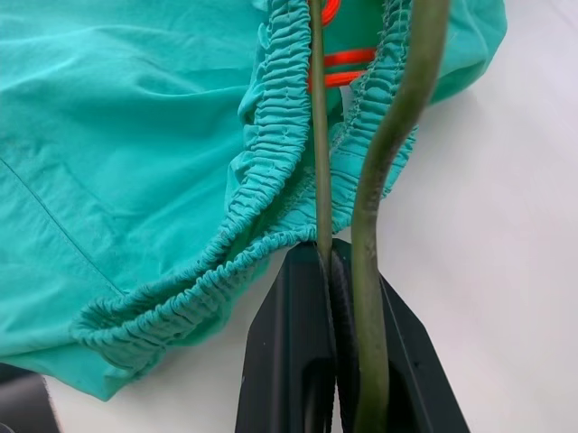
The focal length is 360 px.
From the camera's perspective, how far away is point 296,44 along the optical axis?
96 millimetres

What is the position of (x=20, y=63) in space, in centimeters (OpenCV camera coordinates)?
(-11.4, -6.6, 15.0)

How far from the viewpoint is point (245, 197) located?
0.095 metres

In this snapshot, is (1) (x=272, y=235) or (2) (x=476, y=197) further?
(2) (x=476, y=197)

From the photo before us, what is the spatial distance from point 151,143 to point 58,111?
42 millimetres

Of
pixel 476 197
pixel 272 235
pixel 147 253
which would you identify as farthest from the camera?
pixel 476 197

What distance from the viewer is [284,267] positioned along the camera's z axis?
0.247 ft

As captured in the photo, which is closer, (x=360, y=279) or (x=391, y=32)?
(x=360, y=279)

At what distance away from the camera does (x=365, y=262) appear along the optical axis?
0.205 ft

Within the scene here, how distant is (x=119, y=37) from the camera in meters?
0.156

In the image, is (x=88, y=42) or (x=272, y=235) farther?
(x=88, y=42)

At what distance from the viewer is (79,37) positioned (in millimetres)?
153

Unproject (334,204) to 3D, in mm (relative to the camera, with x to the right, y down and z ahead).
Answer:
(13, -4, 97)

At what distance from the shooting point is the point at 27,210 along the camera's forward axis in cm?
14.1

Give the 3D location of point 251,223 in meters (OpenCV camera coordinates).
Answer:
(-0.009, 0.001, 0.094)

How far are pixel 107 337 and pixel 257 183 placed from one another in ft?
0.182

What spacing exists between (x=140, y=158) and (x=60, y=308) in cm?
6.1

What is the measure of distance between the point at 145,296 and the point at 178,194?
0.049 m

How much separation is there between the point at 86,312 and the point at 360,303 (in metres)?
0.084

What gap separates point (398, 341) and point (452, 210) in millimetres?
138

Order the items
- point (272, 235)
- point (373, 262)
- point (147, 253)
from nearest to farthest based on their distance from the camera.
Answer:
1. point (373, 262)
2. point (272, 235)
3. point (147, 253)

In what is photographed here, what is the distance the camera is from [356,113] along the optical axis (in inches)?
4.01

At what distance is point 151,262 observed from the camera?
0.129 meters
